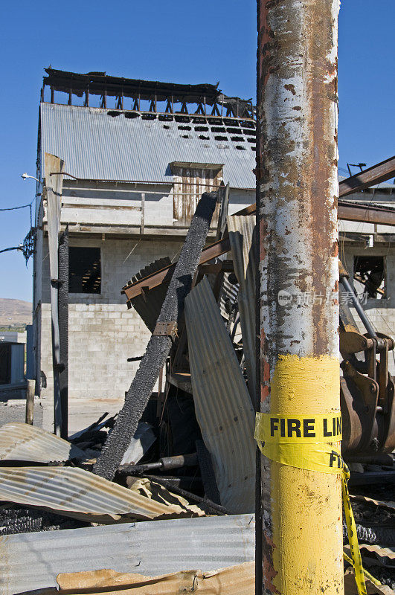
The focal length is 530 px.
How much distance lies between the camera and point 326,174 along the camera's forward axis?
1868 millimetres

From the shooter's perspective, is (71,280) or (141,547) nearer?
(141,547)

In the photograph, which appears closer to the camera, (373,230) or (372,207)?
(372,207)

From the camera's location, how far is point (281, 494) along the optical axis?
1812 mm

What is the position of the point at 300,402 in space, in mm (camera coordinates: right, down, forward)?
(351, 357, 1803)

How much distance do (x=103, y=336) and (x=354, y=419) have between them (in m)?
12.0

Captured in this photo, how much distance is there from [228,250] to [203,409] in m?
2.23

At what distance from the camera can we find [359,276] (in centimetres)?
2009

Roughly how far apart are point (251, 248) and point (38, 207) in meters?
14.7

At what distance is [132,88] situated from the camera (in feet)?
80.6

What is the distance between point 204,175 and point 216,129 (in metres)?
3.86

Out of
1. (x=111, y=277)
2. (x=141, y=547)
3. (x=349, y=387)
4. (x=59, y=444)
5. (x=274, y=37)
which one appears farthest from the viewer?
(x=111, y=277)

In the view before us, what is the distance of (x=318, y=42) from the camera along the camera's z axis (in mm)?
1869

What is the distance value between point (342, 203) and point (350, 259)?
11.1 m

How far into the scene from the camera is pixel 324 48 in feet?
6.16

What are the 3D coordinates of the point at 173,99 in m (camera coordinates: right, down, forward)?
(-1.14, -9.46, 25.33)

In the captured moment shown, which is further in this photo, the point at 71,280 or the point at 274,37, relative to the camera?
the point at 71,280

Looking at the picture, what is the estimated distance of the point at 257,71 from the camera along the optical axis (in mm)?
2023

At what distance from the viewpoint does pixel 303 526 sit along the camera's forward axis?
1.78m

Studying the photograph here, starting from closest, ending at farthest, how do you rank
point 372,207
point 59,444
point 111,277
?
1. point 59,444
2. point 372,207
3. point 111,277

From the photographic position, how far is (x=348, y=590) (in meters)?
3.27

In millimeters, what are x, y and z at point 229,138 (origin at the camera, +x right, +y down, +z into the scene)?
(1284, -6376, 21312)

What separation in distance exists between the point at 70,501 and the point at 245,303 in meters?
2.61
